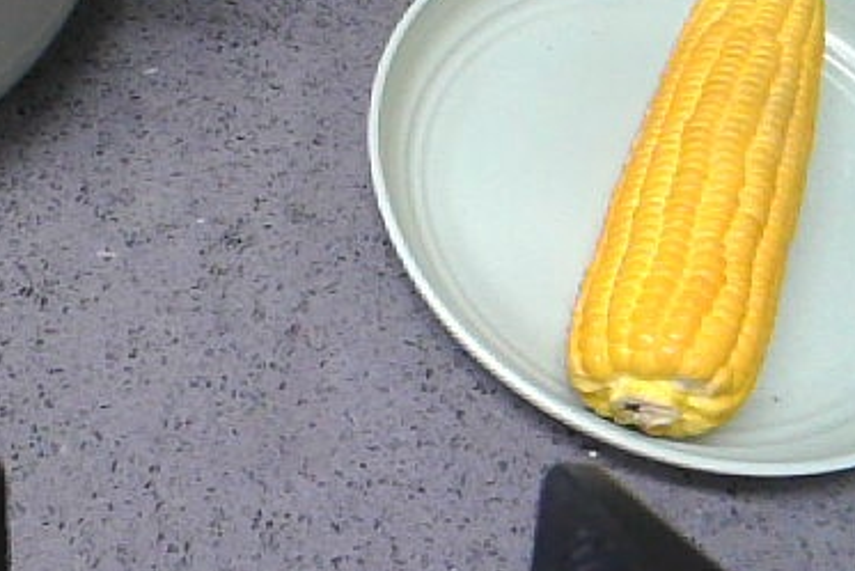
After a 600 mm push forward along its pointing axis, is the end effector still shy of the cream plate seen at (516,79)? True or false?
False.
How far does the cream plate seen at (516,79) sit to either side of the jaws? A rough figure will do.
In the left-right direction, the cream plate seen at (516,79) is displaced from the claw by 3 in to the right.
